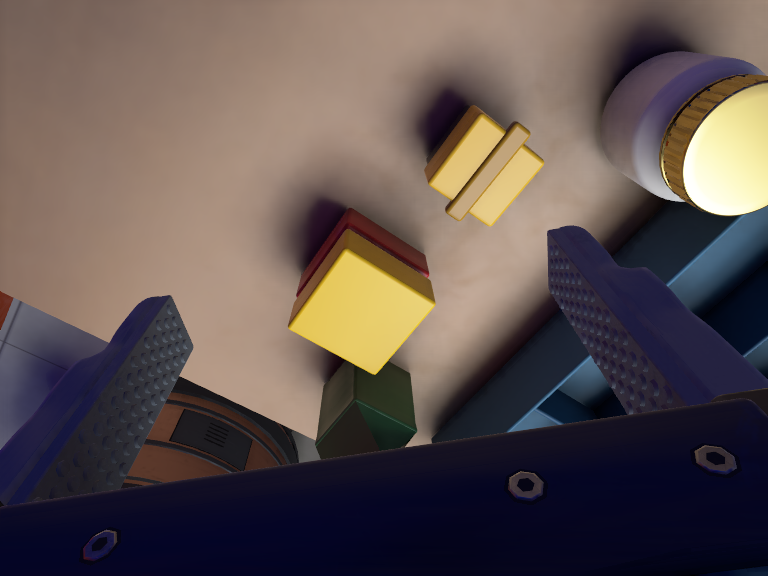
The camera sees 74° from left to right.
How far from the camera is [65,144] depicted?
0.268m

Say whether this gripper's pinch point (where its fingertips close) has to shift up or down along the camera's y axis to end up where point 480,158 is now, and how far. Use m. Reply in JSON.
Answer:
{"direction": "up", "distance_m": 0.061}

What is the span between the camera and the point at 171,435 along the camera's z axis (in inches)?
39.51

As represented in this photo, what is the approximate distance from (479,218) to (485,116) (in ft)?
0.157

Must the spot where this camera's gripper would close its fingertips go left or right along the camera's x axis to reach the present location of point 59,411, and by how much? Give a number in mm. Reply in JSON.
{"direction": "left", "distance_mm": 62}

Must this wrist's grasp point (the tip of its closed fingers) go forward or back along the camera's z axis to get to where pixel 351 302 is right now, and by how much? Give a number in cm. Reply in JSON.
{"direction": "forward", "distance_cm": 9.8}

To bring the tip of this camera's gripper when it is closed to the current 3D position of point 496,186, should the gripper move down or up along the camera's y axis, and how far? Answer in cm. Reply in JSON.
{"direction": "up", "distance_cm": 4.9}

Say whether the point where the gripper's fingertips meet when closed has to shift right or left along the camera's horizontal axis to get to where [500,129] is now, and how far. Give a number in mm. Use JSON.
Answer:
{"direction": "right", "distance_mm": 59}

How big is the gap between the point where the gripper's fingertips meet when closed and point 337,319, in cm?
10.5

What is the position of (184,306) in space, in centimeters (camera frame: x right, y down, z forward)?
(-12.4, 1.2, 31.7)

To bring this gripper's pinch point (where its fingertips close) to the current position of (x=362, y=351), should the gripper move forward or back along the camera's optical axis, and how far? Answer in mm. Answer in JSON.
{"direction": "forward", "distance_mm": 112}

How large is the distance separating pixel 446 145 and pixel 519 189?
41mm

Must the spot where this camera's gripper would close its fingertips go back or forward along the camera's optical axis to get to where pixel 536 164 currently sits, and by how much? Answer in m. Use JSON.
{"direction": "forward", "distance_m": 0.083}

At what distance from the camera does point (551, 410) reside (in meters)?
0.315

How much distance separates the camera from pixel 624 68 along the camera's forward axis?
0.837ft

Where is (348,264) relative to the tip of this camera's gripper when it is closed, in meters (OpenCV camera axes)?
(-0.010, -0.012, 0.088)

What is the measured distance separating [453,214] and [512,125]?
0.048 m

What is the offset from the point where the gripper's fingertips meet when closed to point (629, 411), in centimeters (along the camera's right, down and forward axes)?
(5.7, 2.4, -5.0)

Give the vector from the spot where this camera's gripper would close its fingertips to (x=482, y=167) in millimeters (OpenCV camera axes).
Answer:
(52, -57, 81)

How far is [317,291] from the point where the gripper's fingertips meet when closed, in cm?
9.8
